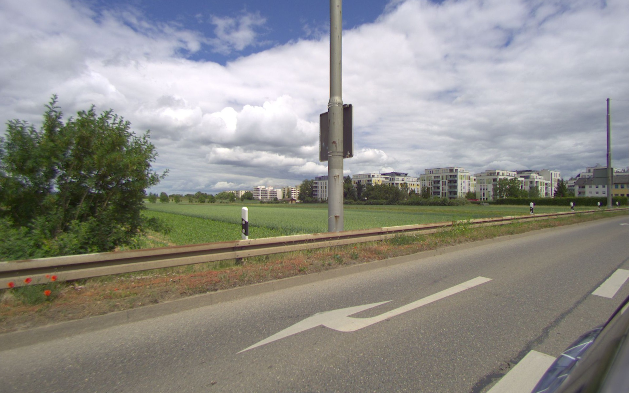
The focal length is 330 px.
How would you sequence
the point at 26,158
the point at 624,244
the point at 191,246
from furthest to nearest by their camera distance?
1. the point at 191,246
2. the point at 624,244
3. the point at 26,158

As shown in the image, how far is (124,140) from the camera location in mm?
5153

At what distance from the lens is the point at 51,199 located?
434 centimetres

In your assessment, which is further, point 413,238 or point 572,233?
point 572,233

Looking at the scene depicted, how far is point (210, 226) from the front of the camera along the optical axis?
27459 mm

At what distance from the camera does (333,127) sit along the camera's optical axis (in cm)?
771

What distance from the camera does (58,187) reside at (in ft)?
15.6

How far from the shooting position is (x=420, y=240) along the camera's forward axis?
862cm

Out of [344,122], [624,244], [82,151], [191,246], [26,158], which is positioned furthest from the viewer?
[191,246]

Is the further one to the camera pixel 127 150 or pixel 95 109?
pixel 127 150

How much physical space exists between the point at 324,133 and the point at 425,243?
3785 mm

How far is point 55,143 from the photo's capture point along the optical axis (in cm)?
433

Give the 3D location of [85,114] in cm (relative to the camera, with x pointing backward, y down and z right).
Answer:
(-447, -103, -308)

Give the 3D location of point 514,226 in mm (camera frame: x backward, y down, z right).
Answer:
(-12439, 1229, 7809)

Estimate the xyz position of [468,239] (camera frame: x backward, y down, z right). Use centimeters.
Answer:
(-956, 133, 464)

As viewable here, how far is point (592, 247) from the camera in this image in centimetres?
970

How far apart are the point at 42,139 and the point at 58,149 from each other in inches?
10.1

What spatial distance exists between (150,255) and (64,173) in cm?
972

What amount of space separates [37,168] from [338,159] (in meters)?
5.47

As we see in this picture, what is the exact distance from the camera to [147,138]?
515cm

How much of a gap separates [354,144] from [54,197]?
5822 millimetres

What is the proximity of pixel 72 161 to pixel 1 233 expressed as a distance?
1.18 meters

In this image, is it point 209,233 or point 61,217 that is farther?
point 209,233
